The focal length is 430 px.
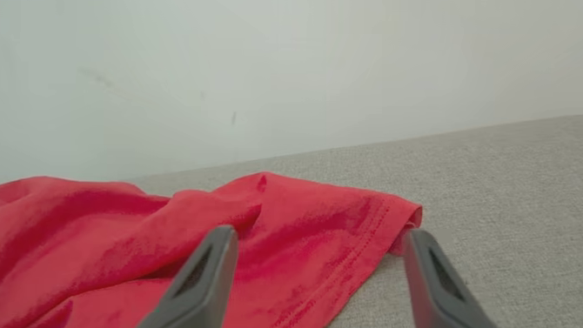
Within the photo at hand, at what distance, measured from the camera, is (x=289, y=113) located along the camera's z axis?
1.903ft

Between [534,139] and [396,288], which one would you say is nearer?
[396,288]

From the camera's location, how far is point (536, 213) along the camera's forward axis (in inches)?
10.34

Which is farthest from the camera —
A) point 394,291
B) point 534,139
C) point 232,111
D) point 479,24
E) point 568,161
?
point 232,111

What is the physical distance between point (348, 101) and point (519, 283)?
387 mm

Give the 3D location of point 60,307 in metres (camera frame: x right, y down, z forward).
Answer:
(-0.116, 0.072, 0.219)

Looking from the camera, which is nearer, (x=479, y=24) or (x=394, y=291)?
(x=394, y=291)

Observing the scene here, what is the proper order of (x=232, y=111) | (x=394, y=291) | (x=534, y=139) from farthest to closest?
(x=232, y=111) > (x=534, y=139) > (x=394, y=291)

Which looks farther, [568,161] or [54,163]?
[54,163]

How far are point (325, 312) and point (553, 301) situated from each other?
0.371 ft

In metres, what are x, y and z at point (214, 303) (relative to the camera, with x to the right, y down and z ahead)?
(-0.015, 0.028, 0.085)

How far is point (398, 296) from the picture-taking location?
0.218 meters

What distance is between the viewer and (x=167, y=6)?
0.524 metres

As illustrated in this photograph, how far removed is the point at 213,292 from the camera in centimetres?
8.5

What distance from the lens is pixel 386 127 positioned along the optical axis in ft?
1.910

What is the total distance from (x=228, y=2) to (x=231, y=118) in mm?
148

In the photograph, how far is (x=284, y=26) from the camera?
530mm

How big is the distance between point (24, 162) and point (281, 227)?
53.4cm

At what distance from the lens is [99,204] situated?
25.0cm

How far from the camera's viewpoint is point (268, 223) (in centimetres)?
24.3

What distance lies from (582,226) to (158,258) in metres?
0.246

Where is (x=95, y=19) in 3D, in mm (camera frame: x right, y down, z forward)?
(-236, -173, 535)

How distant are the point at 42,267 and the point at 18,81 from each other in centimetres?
44.2
